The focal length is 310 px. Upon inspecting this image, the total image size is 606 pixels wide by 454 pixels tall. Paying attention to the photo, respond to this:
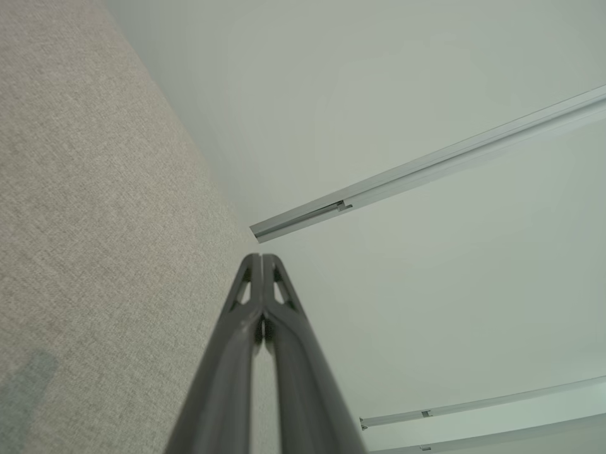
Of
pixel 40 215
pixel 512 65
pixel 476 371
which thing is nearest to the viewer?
pixel 40 215

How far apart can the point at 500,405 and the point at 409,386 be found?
34.0 cm

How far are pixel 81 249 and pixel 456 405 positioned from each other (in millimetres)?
1370

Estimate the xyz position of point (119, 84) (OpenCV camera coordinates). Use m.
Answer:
(-0.166, -0.131, 0.266)

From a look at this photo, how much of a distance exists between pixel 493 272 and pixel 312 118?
0.642 metres

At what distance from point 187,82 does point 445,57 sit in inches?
18.99

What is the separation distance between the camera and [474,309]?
93.8cm

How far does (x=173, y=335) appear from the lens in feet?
0.671

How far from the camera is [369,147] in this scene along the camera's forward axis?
2.222 feet

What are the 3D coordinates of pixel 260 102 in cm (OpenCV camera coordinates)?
(-8.5, -24.7, 61.5)

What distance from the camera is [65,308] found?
0.462 feet

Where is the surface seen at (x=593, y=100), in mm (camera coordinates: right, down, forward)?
(563, -246, 641)

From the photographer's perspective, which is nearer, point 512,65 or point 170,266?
point 170,266

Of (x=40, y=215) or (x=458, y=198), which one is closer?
(x=40, y=215)

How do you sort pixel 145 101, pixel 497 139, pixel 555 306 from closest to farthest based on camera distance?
pixel 145 101, pixel 497 139, pixel 555 306

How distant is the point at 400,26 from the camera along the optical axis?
0.562m

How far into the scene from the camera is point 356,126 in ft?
2.134

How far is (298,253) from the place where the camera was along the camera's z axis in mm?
828

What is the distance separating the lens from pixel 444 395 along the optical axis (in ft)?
3.760

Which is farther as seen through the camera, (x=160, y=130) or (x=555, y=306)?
(x=555, y=306)

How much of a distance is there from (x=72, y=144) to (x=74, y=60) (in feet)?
0.282

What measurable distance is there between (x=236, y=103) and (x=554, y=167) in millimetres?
696

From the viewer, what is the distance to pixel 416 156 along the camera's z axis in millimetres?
692
